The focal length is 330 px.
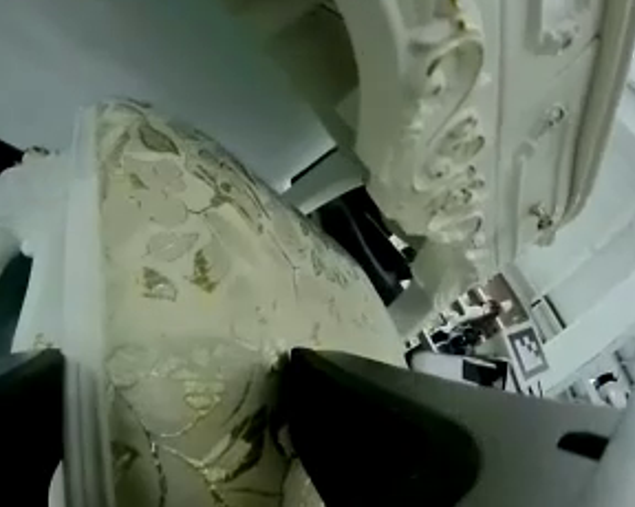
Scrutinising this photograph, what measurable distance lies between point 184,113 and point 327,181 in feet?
1.217

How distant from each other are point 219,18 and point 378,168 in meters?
0.440

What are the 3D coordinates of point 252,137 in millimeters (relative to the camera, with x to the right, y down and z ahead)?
(-124, -236, 654)

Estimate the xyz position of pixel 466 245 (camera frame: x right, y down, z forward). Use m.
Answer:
(0.114, -0.004, 0.270)

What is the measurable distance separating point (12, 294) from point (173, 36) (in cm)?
49.1

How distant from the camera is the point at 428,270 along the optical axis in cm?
41.8

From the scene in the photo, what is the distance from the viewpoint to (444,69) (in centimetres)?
12.0

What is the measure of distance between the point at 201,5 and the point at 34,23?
24.9 centimetres

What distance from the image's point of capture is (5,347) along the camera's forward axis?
1.121 feet

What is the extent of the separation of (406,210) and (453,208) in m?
0.033

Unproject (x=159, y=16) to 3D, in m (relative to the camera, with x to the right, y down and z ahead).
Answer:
(-0.202, -0.340, 0.364)

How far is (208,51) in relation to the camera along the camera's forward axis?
0.451m

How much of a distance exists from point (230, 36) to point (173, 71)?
11.0 centimetres

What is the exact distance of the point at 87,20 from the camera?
30.9 cm

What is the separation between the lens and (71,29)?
0.305 m

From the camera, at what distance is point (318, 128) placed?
2.373 feet

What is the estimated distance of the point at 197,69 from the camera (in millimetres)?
466

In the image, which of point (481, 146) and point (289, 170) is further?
point (289, 170)

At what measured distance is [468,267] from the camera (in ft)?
1.045
